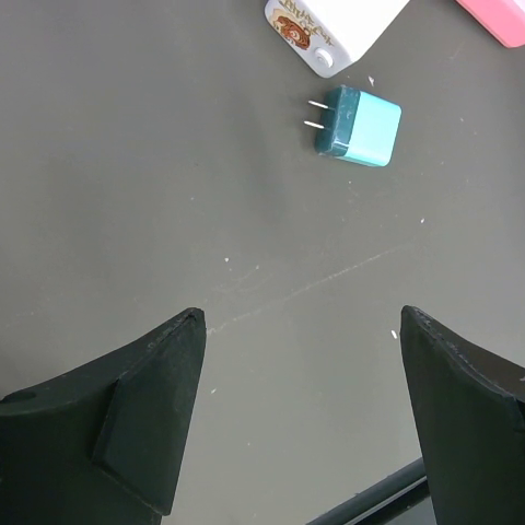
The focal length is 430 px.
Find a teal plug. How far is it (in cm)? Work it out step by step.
Location: (357, 128)
Opposite edges: (321, 117), (396, 135)
Apparent size = √((396 - 321)² + (135 - 117)²) = 77 px
Physical size ≈ 4.9 cm
Depth = focal length × physical size / apparent size = 430 × 4.9 / 77 = 27.4 cm
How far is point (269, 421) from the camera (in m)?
0.314
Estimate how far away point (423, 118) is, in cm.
30.7
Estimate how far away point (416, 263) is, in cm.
32.7
